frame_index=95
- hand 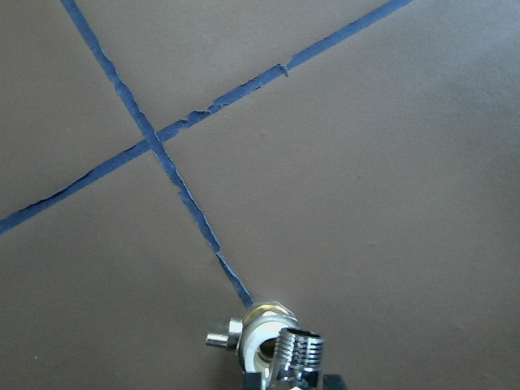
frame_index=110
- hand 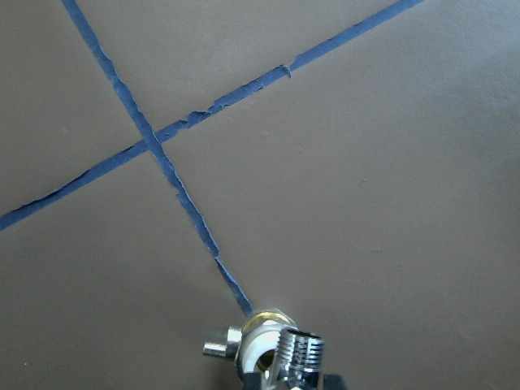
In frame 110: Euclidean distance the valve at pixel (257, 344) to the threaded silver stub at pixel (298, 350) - 2.0 in
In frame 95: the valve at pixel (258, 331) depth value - 8.2 in
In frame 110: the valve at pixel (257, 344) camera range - 7.8 in
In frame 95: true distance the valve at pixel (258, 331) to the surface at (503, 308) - 8.6 in
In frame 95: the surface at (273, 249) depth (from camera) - 11.8 in
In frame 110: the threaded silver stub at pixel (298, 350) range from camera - 6.0 in
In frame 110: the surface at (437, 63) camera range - 12.8 in
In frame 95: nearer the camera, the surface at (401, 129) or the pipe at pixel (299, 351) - the pipe at pixel (299, 351)
